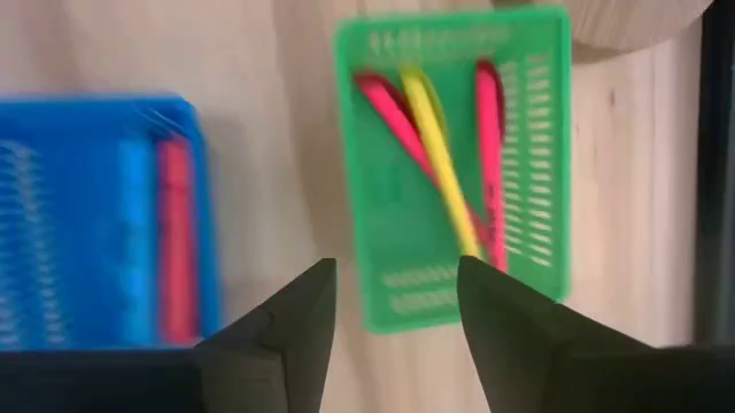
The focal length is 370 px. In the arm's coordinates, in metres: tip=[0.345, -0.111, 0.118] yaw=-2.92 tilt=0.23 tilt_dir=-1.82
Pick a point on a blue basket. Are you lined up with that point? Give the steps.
Blue basket: pixel (70, 298)
Where the gripper would land: (369, 224)
Offset right in the picture ≈ -0.174 m
Offset up in the picture ≈ -0.053 m
Picture right, in the arm's axes = (cos(yaw), sin(yaw)) = (cos(-2.92), sin(-2.92)) = (-0.976, -0.220)
Picture up, in the arm's axes = (-sin(yaw), cos(yaw)) = (0.220, -0.976)
Move = offset right * picture right + offset up * picture up = -0.174 * (-0.976, -0.220) + (-0.053) * (0.220, -0.976) = (0.158, 0.090) m
Goal = tip + move = (0.345, -0.111) + (0.158, 0.090) = (0.503, -0.021) m
Length of the move = sqrt(0.158^2 + 0.090^2) = 0.182 m
Lined up (within 0.02 m)? 0.182 >= 0.02, so no
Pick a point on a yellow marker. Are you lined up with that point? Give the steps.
Yellow marker: pixel (427, 116)
Where the gripper would land: (369, 224)
Offset right in the picture ≈ 0.038 m
Offset up in the picture ≈ 0.055 m
Picture right, in the arm's axes = (cos(yaw), sin(yaw)) = (cos(-2.92), sin(-2.92)) = (-0.976, -0.220)
Picture up, in the arm's axes = (-sin(yaw), cos(yaw)) = (0.220, -0.976)
Move = offset right * picture right + offset up * picture up = 0.038 * (-0.976, -0.220) + 0.055 * (0.220, -0.976) = (-0.025, -0.062) m
Goal = tip + move = (0.345, -0.111) + (-0.025, -0.062) = (0.320, -0.173) m
Length of the move = sqrt((-0.025)^2 + (-0.062)^2) = 0.067 m
Lined up (within 0.02 m)? 0.067 >= 0.02, so no
